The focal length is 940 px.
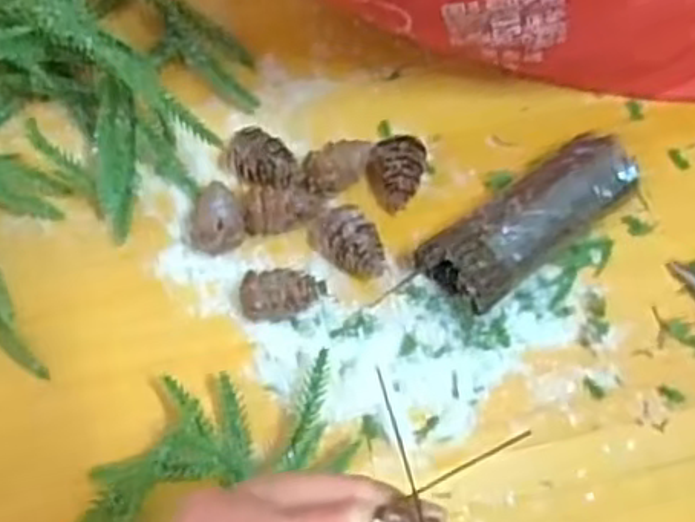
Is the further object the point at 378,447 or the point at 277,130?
the point at 277,130

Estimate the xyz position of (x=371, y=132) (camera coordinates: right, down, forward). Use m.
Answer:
(0.011, -0.062, 0.465)

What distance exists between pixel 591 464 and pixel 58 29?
0.286 meters

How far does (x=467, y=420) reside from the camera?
1.266 feet

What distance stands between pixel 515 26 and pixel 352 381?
0.168m

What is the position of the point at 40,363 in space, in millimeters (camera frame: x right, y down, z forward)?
(-128, 43, 386)

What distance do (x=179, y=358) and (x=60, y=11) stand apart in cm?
15.8

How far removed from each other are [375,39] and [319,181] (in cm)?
10.2

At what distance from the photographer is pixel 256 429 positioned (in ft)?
1.240

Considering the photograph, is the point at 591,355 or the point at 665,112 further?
the point at 665,112

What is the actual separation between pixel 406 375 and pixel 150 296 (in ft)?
0.381

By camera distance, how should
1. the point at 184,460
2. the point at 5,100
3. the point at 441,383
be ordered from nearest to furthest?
the point at 184,460, the point at 441,383, the point at 5,100

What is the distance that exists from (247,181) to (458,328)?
11.8 cm

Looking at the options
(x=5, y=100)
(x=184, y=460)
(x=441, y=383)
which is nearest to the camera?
(x=184, y=460)

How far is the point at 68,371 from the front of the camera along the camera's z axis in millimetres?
387

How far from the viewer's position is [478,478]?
37.6 centimetres

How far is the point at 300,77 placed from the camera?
1.566 feet

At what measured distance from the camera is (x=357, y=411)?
38.6cm

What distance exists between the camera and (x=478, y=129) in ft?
1.546

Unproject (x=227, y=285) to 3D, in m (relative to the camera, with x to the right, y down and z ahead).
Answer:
(-0.053, 0.011, 0.413)

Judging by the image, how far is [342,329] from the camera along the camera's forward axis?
0.403 meters

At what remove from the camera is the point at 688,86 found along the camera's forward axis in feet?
1.623

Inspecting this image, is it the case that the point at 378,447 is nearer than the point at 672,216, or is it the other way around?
the point at 378,447
